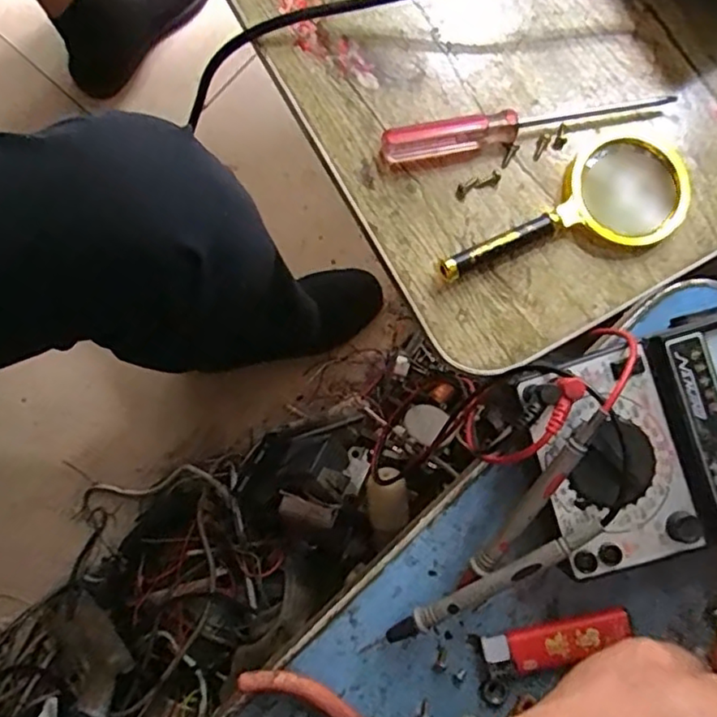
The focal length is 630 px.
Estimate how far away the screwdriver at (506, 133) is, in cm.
36.1
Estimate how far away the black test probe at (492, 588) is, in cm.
33.0
